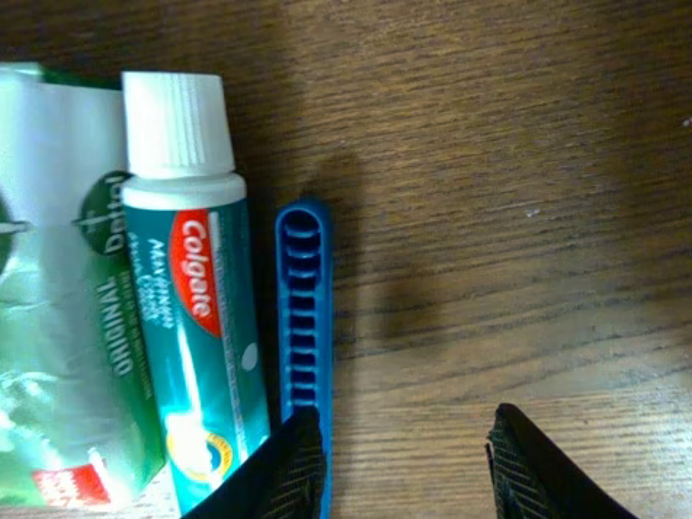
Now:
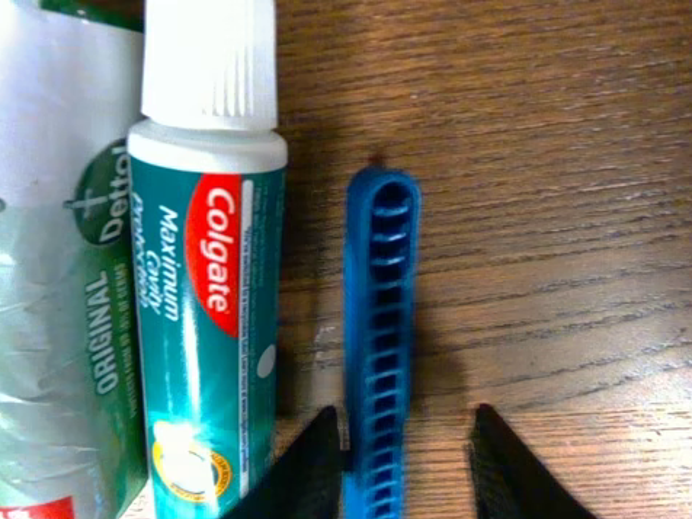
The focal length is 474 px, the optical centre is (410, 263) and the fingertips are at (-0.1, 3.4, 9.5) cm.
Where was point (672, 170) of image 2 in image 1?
[563, 190]
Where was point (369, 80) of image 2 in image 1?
[308, 130]
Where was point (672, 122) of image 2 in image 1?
[557, 151]
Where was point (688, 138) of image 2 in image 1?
[573, 163]
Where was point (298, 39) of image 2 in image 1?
[250, 102]
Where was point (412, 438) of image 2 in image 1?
[366, 429]
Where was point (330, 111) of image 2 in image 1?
[280, 155]
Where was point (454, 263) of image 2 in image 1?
[388, 275]
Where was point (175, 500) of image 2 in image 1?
[188, 480]
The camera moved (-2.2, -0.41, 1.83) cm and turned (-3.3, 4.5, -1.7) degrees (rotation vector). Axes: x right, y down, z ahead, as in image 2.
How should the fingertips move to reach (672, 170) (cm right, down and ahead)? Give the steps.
In image 1: (563, 190)
Lens distortion: small
Corrected for the turn = (563, 190) rotated by (3.3, -4.5, 1.7) degrees = (527, 168)
Parallax in x = 527 - 672 = -145 px
Pixels from centre = 527 - 410 = 117 px
Depth = (focal length * move right - pixels from centre * move ahead) / parallax = (474 * (-2.2) - 117 * 1.83) / (-145) = (-1042.8 - 214.11) / (-145) = -1256.91 / (-145) = 8.7 cm
Right of the camera = (x - centre x) * depth / focal length = (672 - 410) * 8.7 / 474 = 4.8 cm
Down from the camera = (y - centre y) * depth / focal length = (170 - 263) * 8.7 / 474 = -1.7 cm
Offset = (right, down, depth) - fingertips = (4.8, -1.7, 8.7) - (-0.1, 3.4, 9.5) = (4.9, -5.1, -0.8) cm
Would closing now pinch that exact spot? no
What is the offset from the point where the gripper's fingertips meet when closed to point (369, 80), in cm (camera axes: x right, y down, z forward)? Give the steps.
In image 1: (308, 130)
Lens distortion: small
Corrected for the turn = (308, 130) rotated by (3.3, -4.5, 1.7) degrees = (271, 93)
Parallax in x = 271 - 369 = -98 px
Pixels from centre = 271 - 410 = -139 px
Depth = (focal length * move right - pixels from centre * move ahead) / parallax = (474 * (-2.2) - (-139) * 1.83) / (-98) = (-1042.8 - (-254.37)) / (-98) = -788.43 / (-98) = 8.0 cm
Right of the camera = (x - centre x) * depth / focal length = (369 - 410) * 8.0 / 474 = -0.7 cm
Down from the camera = (y - centre y) * depth / focal length = (80 - 263) * 8.0 / 474 = -3.1 cm
Offset = (right, down, depth) - fingertips = (-0.7, -3.1, 8.0) - (-0.1, 3.4, 9.5) = (-0.6, -6.5, -1.5) cm
Would closing now pinch that exact spot? no
